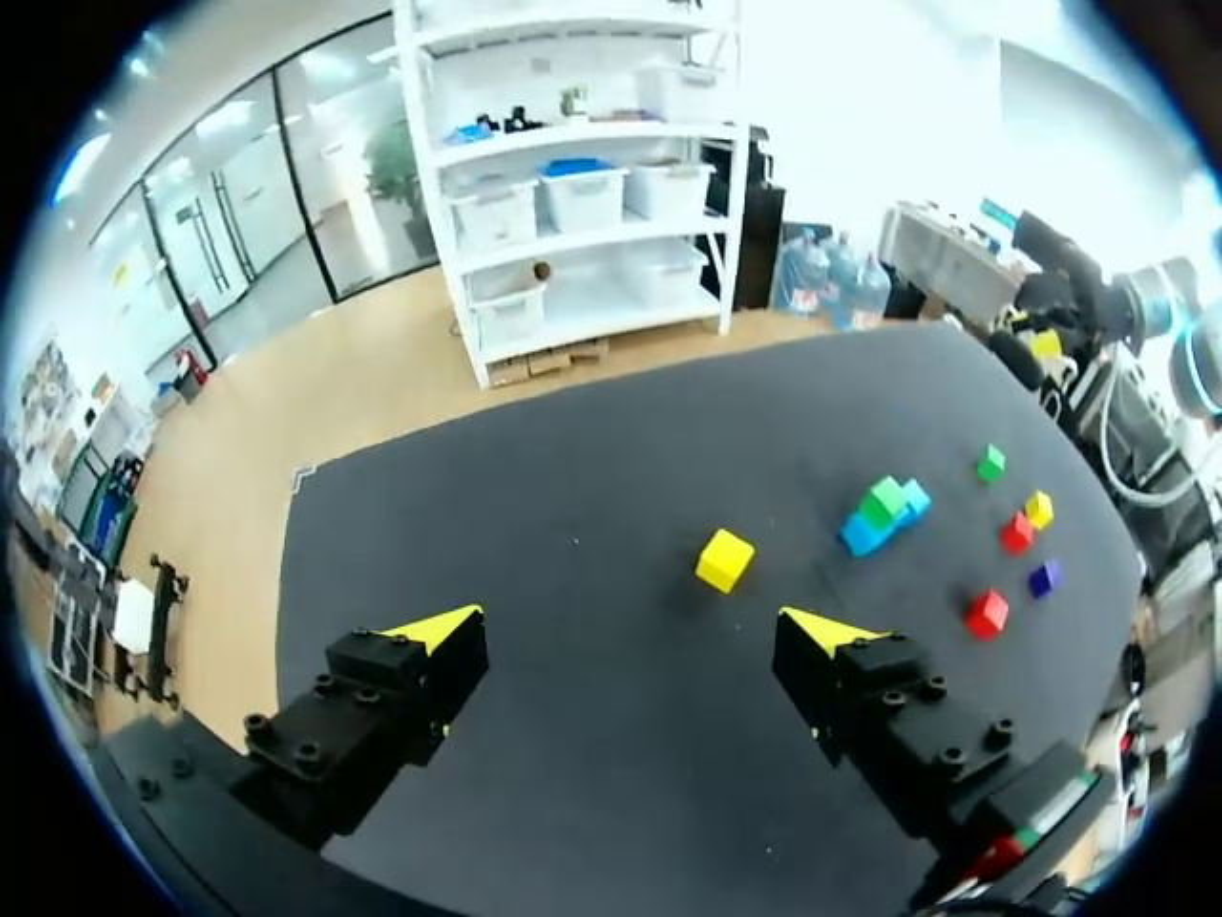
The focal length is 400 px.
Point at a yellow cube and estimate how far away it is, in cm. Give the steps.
Pixel: (728, 554)
Edge pixels: (709, 584), (737, 538)
Size in the image = √((737 - 709)² + (584 - 538)²) = 54 px
True size ≈ 4.1 cm
Distance from the camera = focal length · true size / size in the image = 400 · 4.1 / 54 = 30.4 cm
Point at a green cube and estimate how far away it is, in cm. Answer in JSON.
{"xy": [884, 501], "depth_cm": 27.4}
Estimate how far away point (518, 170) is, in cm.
129.1
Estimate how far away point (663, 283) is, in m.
1.518
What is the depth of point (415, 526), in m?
0.325
